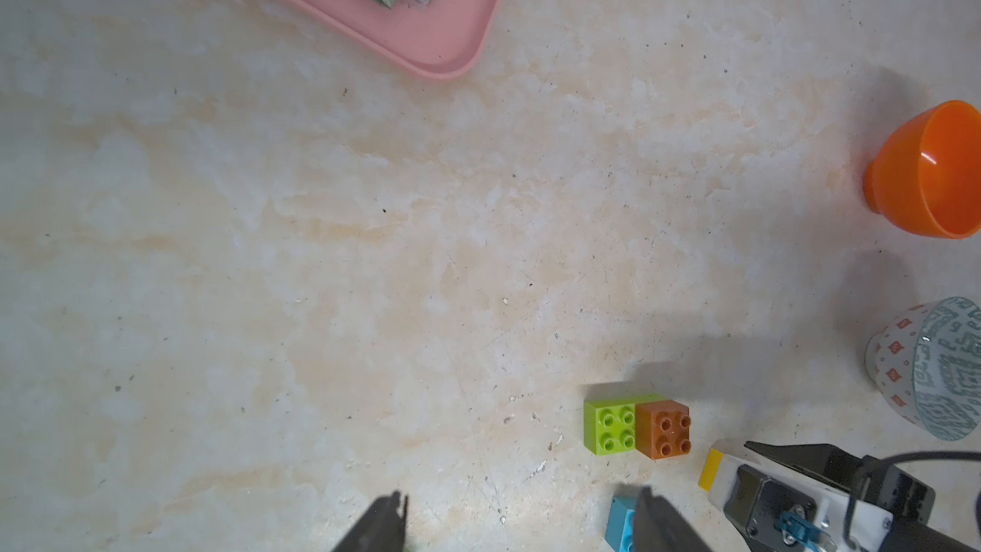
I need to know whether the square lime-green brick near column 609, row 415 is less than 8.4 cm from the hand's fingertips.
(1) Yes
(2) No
2
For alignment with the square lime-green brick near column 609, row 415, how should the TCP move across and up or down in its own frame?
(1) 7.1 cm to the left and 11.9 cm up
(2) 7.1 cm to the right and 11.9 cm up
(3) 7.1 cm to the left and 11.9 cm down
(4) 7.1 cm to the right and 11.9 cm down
4
